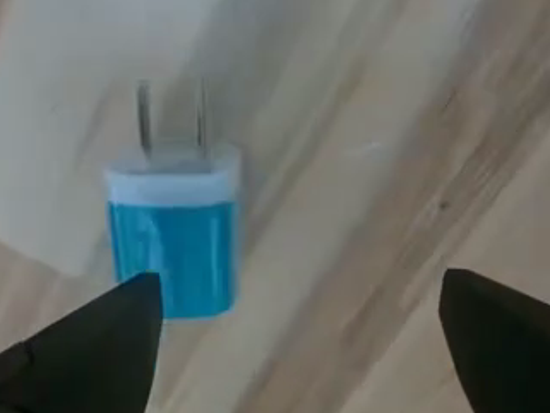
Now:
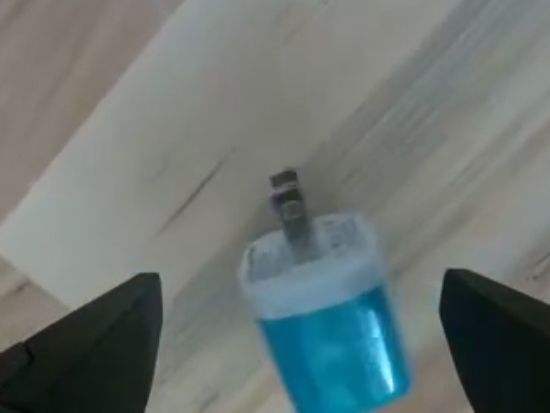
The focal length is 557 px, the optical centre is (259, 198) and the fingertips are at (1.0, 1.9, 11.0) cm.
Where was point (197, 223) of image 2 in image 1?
[105, 146]
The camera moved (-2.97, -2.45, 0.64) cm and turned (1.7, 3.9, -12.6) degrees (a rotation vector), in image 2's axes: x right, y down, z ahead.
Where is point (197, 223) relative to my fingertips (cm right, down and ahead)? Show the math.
Same point in image 1: (105, 146)
Lens distortion: small
With the camera's turn undone = (105, 146) rotated by (-1.7, -3.9, 12.6) degrees = (78, 125)
Parallax in x = 78 − 197 = -119 px
Pixels from centre = 78 − 259 = -181 px
Depth = (focal length × move right − pixels from centre × move ahead) / parallax = (557 × (-2.97) − (-181) × 0.64) / (-119) = (-1654.29 − (-115.84)) / (-119) = -1538.45 / (-119) = 12.9 cm
Right of the camera = (x − centre x) × depth / focal length = (197 − 259) × 12.9 / 557 = -1.4 cm
Down from the camera = (y − centre y) × depth / focal length = (223 − 198) × 12.9 / 557 = 0.6 cm
Offset = (right, down, depth) − fingertips = (-1.4, 0.6, 12.9) − (1.0, 1.9, 11.0) = (-2.4, -1.3, 1.9) cm
Between the fingers? no
